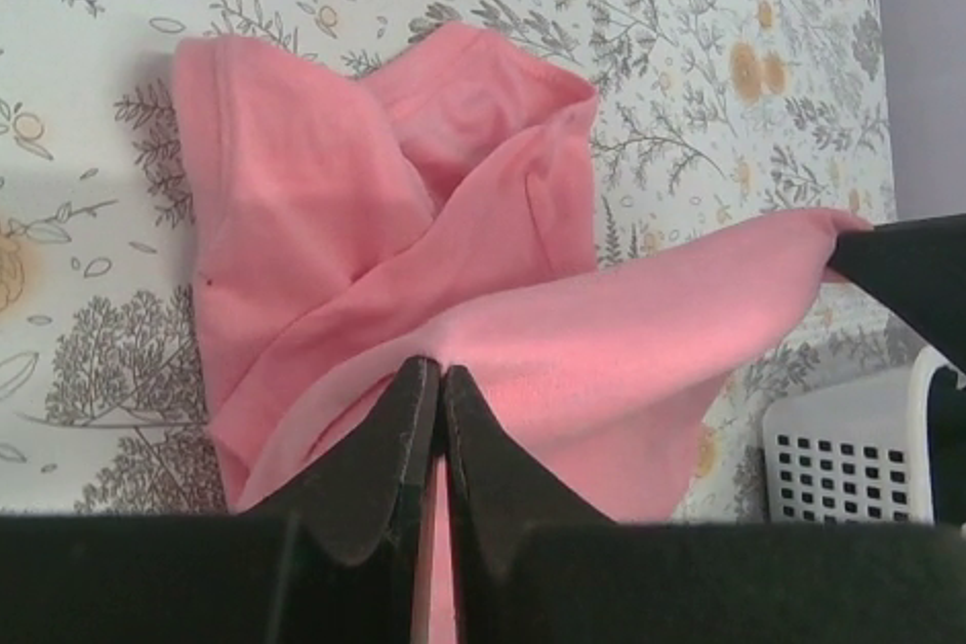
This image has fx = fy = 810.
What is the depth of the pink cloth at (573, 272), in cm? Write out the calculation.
Physical size ≈ 19.4 cm
Edge pixels: (198, 260), (819, 280)
Size in pixels = √((819 − 198)² + (280 − 260)²) = 621 px
Distance = focal length × physical size / size in pixels = 810 × 19.4 / 621 = 25.3 cm
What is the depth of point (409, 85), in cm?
31.5
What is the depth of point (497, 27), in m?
0.360
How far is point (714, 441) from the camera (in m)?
0.457
